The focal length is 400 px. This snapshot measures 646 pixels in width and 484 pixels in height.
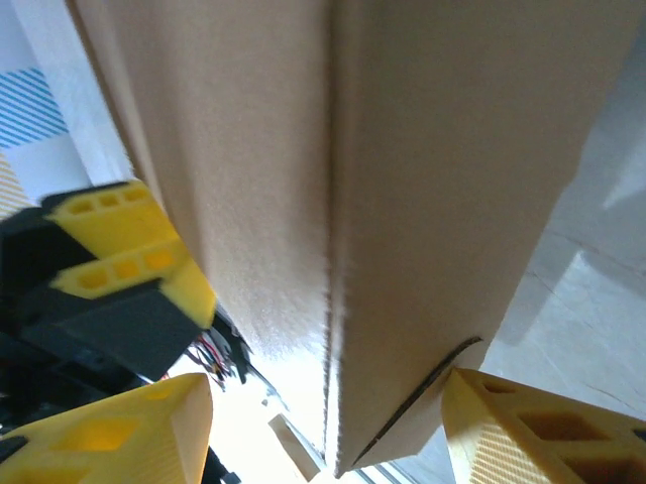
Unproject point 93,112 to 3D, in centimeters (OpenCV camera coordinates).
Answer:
(-21.8, -12.7, 38.1)

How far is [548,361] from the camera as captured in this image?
11.8 centimetres

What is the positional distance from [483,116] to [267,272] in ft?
0.150

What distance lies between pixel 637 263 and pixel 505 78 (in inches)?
2.79

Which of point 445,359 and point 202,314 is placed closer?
point 445,359

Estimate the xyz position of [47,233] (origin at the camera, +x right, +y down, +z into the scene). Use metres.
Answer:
(-0.118, -0.004, 0.172)

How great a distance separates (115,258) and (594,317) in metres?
0.160

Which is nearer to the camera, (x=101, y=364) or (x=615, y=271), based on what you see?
(x=615, y=271)

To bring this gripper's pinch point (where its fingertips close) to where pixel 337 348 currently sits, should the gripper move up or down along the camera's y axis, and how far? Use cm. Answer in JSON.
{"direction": "up", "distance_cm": 1.8}

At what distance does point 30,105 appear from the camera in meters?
0.517

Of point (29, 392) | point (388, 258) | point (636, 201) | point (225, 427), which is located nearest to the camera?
point (388, 258)

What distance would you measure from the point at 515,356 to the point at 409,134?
110 millimetres

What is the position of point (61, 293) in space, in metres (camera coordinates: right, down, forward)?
(-0.093, 0.018, 0.142)

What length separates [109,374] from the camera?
6.48 inches

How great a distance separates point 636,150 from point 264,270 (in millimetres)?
78

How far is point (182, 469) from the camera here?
77 millimetres

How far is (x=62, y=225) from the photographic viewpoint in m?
0.172

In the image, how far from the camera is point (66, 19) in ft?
1.038

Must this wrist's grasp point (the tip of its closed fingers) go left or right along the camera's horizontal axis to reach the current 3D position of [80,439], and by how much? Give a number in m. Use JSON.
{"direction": "left", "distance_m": 0.043}

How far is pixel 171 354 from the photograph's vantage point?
6.52 inches

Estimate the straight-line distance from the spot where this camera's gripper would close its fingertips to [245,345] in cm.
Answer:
27.0

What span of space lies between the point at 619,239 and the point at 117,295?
5.96 inches

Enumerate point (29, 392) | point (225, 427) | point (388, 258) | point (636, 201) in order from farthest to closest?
point (225, 427), point (29, 392), point (636, 201), point (388, 258)

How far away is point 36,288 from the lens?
146 millimetres

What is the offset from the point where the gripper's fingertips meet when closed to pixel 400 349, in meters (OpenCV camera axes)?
(0.013, -0.016, -0.022)

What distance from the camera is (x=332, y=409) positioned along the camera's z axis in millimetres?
77

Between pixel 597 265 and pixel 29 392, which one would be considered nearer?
pixel 597 265
